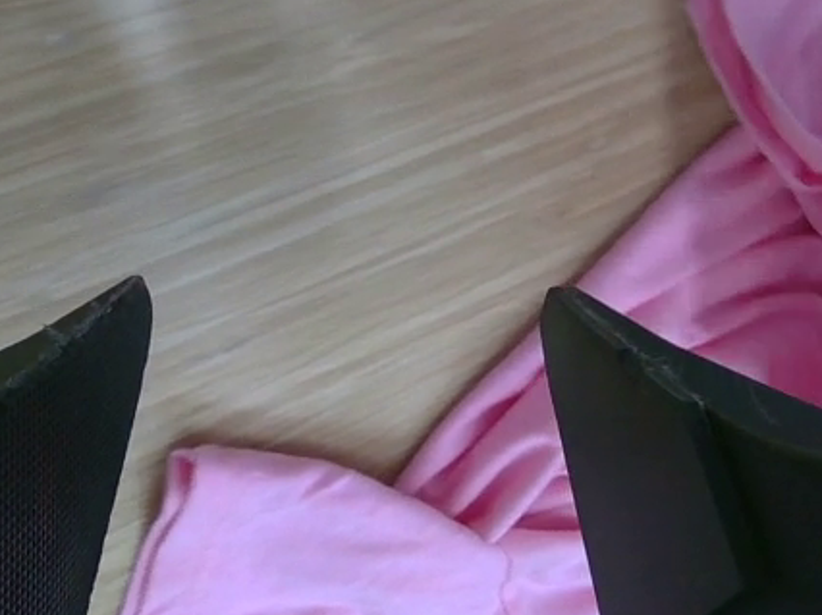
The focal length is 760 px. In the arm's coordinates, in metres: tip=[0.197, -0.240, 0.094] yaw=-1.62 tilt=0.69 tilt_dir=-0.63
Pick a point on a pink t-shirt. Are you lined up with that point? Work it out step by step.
Pink t-shirt: at (811, 257)
Spot straight below the gripper: (235, 186)
Error right in the picture ≈ 0.232 m
Error up in the picture ≈ -0.052 m
Picture right, in the arm's axes = (cos(yaw), sin(yaw)) = (cos(-1.62), sin(-1.62)) = (-0.049, -0.999)
Picture up, in the arm's axes = (-sin(yaw), cos(yaw)) = (0.999, -0.049)
Move = error right × picture right + error up × picture up = 0.232 × (-0.049, -0.999) + (-0.052) × (0.999, -0.049) = (-0.063, -0.229) m
Goal = tip + move = (0.197, -0.240) + (-0.063, -0.229) = (0.134, -0.469) m
Length of the move = √((-0.063)² + (-0.229)²) = 0.238 m
Lined up (within 0.02 m)? 0.238 ≥ 0.02, so no
